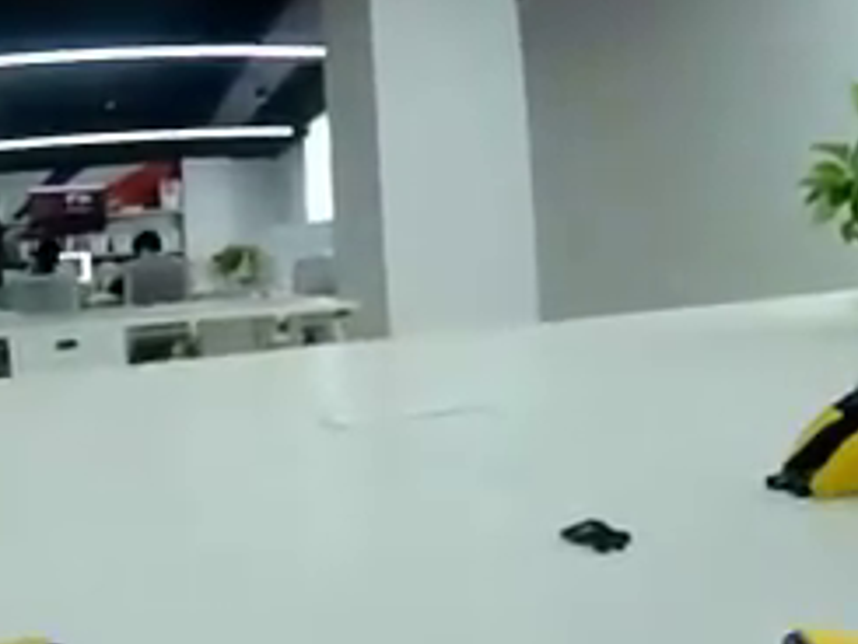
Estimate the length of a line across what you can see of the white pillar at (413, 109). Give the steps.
Physical span ~ 89.6 cm
Endpoints: (331, 115), (523, 103)
Span in the image = sqrt((523 - 331)**2 + (115 - 103)**2) = 192 px
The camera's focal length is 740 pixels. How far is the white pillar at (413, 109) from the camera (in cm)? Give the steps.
Depth = focal length * physical span / span in the image = 740 * 89.6 / 192 = 345.3 cm
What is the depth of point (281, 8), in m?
4.376
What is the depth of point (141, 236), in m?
4.769
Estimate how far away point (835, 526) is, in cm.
29.6
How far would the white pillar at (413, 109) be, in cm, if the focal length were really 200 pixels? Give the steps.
Depth = focal length * physical span / span in the image = 200 * 89.6 / 192 = 93.3 cm
